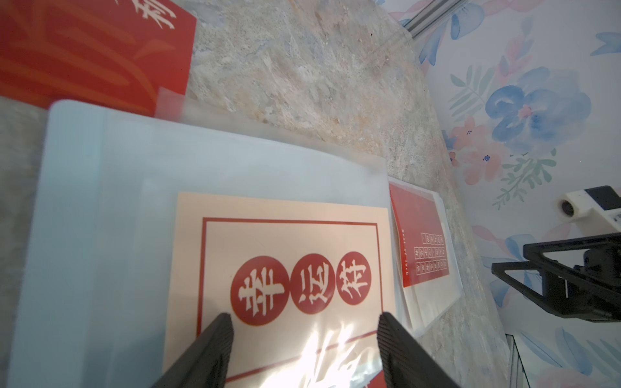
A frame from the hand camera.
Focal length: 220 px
Q1. Looking at the image, is the whitish-backed card at 288,264 situated on the gripper's left or right?
A1. left

Q2. So how far away from us is the red card at 421,235 in this picture in millimeters? Number only.
A2. 254

Q3. The red card at 421,235 on the left side of the tool? Return a boolean.
A3. false

